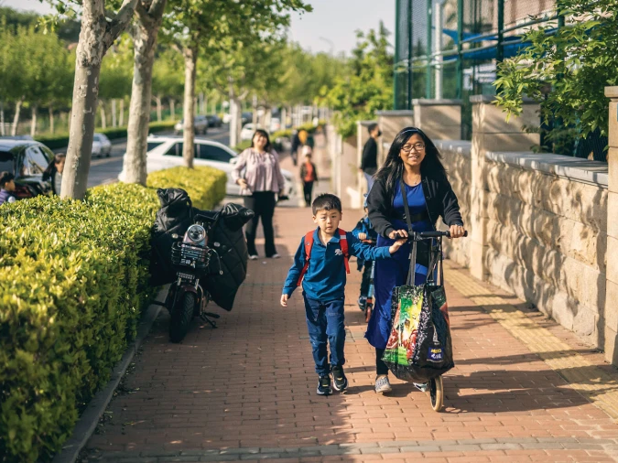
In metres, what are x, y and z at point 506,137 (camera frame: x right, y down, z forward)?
(2.24, -1.06, 10.95)

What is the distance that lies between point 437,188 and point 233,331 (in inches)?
115

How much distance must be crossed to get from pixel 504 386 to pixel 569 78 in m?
3.02

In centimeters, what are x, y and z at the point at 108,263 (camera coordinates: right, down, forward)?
(-130, 20, 622)

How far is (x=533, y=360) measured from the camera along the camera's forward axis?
7.51 meters

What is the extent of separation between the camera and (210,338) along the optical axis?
8454mm

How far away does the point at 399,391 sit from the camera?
668 cm

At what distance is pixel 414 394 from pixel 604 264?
2.06 m

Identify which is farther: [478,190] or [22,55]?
[22,55]

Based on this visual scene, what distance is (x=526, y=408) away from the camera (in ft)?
20.4

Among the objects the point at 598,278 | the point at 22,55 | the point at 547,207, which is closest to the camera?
the point at 598,278

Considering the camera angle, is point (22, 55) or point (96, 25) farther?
point (22, 55)

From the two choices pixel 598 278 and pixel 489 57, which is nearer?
pixel 598 278

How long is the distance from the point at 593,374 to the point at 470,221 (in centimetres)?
529

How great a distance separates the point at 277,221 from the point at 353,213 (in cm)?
265

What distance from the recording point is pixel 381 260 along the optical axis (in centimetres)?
650

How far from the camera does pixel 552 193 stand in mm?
8840

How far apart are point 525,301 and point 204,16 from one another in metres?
11.9

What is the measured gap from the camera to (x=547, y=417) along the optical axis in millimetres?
6021

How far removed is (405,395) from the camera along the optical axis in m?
6.57

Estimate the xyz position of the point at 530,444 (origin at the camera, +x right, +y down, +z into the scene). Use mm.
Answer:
(1260, 1211, 5497)

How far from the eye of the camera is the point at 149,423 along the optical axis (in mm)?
5940

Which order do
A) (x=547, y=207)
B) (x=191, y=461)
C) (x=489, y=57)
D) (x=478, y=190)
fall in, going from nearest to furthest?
(x=191, y=461)
(x=547, y=207)
(x=478, y=190)
(x=489, y=57)
